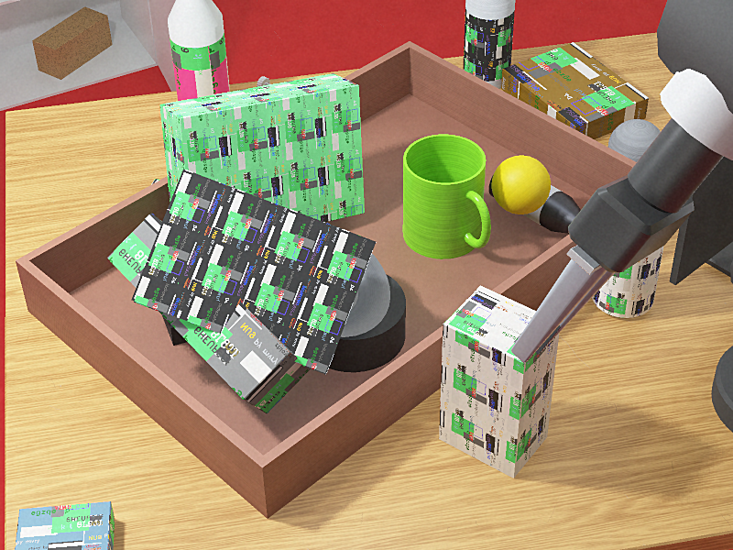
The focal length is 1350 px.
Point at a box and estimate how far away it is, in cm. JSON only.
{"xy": [494, 383], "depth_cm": 124.0}
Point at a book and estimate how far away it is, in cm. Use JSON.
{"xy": [254, 267], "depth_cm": 133.2}
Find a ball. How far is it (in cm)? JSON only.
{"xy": [520, 184], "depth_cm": 149.7}
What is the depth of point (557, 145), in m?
1.618
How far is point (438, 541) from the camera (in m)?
1.253
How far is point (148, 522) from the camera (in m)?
1.273
